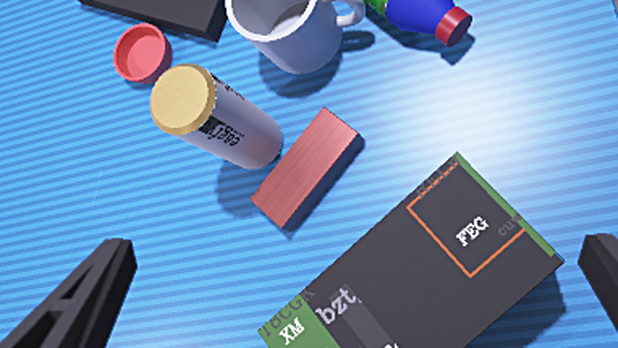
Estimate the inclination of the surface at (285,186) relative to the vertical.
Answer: 90 deg.
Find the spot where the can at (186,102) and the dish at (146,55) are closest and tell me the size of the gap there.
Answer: 9.8 cm.
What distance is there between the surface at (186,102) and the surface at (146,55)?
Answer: 21.1 cm.
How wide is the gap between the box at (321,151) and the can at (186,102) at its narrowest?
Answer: 1.4 cm.
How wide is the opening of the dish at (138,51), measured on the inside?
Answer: 5.3 cm.
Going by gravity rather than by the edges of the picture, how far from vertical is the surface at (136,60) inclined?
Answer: 89 deg.
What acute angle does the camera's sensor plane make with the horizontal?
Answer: 22 deg.
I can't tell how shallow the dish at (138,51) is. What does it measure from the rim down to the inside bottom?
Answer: 1.6 cm.
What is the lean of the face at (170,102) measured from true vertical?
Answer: 90 deg.
